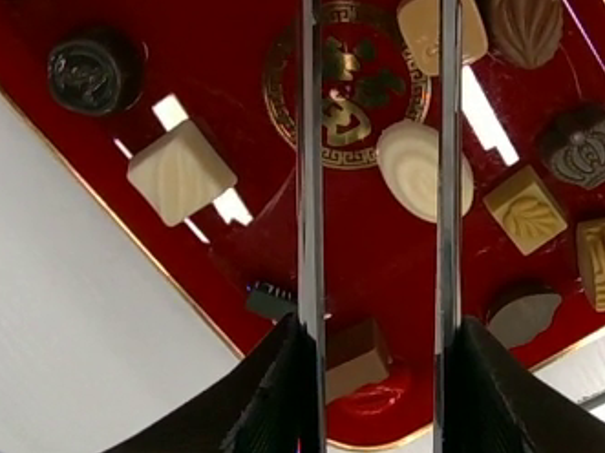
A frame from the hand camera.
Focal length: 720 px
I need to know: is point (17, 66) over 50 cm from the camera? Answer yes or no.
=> No.
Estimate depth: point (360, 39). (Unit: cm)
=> 23.0 cm.
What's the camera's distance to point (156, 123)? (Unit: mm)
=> 249 mm.
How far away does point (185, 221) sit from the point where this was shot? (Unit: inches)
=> 10.2 in.
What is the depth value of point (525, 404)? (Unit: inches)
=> 3.7 in.
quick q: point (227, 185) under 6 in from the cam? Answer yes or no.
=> No.
